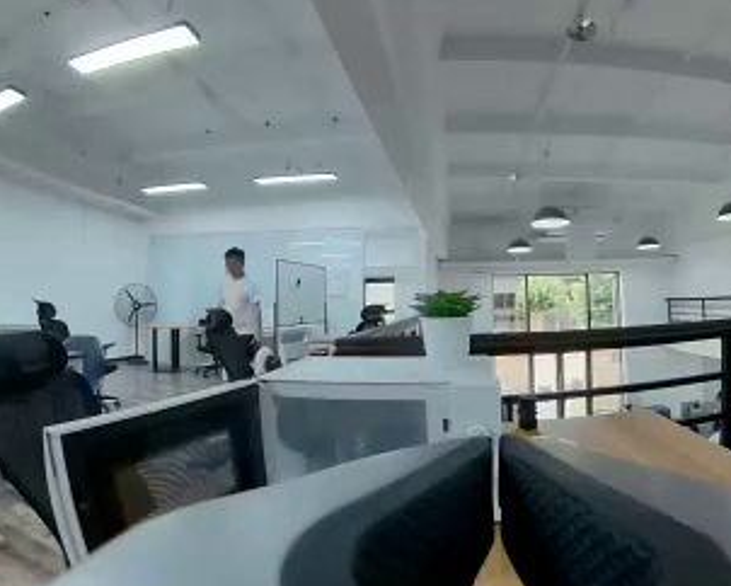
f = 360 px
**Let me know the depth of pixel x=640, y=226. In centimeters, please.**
546.7 cm

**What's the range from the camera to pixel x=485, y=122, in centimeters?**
458.8 cm

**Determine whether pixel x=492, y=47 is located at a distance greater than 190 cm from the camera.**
Yep

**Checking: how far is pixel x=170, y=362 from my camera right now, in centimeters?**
680.3 cm

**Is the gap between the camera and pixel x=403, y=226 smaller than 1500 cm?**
Yep

